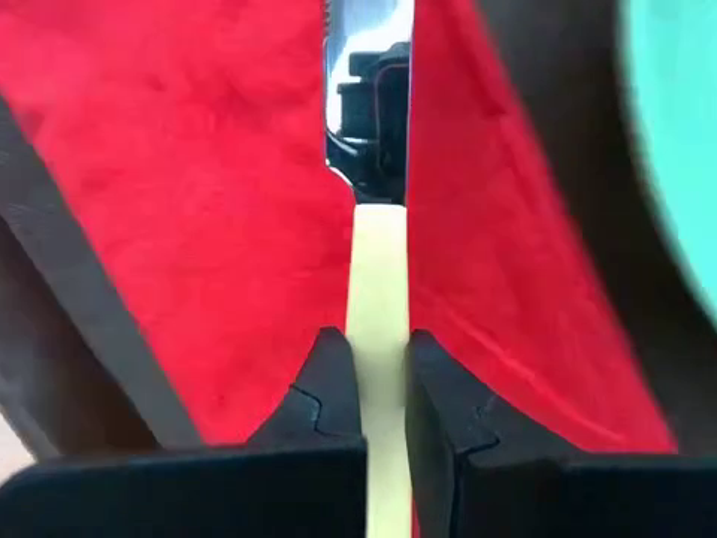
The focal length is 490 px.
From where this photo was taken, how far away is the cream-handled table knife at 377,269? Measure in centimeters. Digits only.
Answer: 10.0
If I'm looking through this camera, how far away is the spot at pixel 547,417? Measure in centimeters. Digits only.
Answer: 14.4
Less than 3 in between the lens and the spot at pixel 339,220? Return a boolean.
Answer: false
